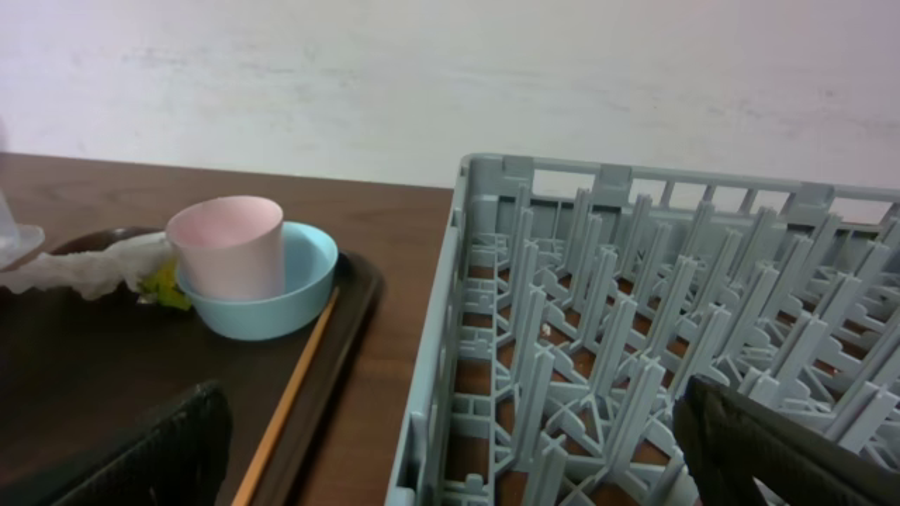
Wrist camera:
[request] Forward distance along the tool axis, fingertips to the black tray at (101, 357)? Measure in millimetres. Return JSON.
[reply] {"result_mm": 184}
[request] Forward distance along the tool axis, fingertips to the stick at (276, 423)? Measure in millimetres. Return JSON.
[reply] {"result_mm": 136}
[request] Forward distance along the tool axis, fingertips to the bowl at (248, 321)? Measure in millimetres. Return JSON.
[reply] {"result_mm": 201}
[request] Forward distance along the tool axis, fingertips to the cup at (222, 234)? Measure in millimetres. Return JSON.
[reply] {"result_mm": 247}
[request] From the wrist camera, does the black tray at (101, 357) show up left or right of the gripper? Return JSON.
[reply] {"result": "left"}
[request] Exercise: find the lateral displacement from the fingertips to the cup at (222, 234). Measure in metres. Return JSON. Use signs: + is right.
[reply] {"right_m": -0.171}
